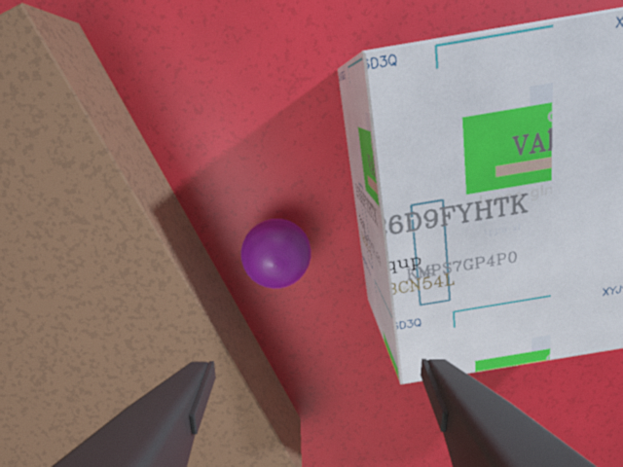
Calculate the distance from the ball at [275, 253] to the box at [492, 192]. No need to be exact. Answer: about 0.10 m
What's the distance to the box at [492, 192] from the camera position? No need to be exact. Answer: about 0.15 m
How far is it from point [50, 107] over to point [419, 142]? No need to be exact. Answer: about 0.14 m
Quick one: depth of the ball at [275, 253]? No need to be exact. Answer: about 0.20 m
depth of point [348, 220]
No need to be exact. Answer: about 0.23 m
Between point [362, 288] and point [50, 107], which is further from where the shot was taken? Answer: point [362, 288]
